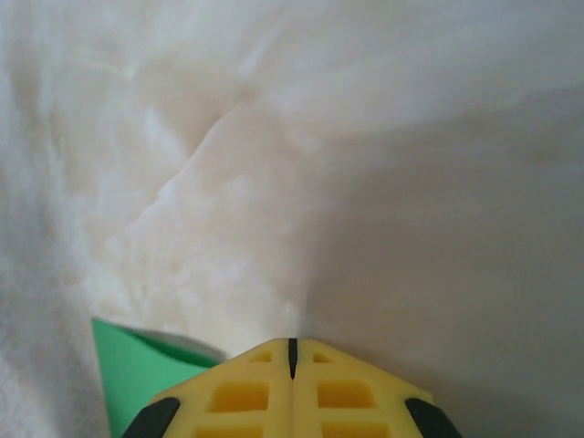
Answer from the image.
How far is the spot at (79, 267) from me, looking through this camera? 0.17 meters.
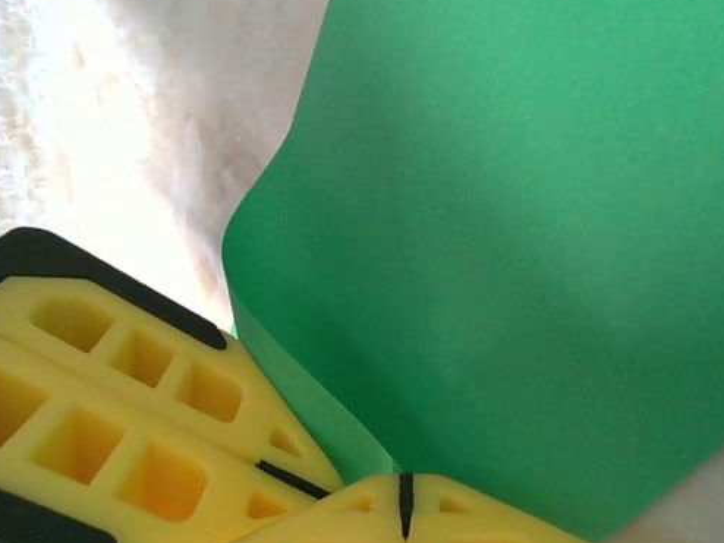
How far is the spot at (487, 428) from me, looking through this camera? 0.09 meters.
